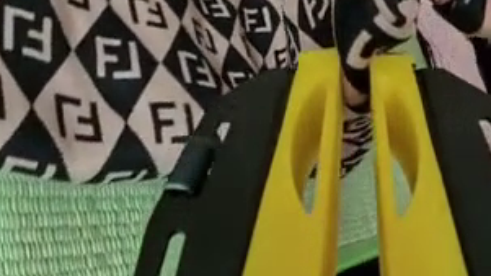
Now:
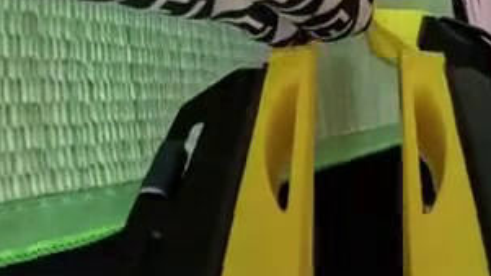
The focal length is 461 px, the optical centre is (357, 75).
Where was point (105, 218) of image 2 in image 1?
out of view
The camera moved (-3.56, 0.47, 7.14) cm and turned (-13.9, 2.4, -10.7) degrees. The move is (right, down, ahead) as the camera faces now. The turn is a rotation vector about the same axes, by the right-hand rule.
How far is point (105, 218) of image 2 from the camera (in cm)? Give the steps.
In image 1: out of view, so can't triangulate
Depth: about 15.8 cm
